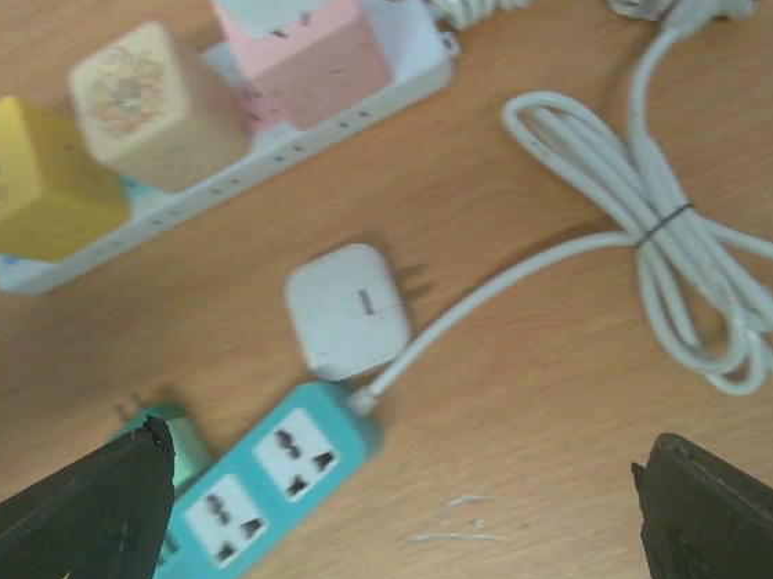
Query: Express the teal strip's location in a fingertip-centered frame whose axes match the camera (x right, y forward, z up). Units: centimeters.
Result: (-7.0, 17.1, -7.1)
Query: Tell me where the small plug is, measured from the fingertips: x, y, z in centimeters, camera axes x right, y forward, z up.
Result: (-2.9, 19.1, 1.3)
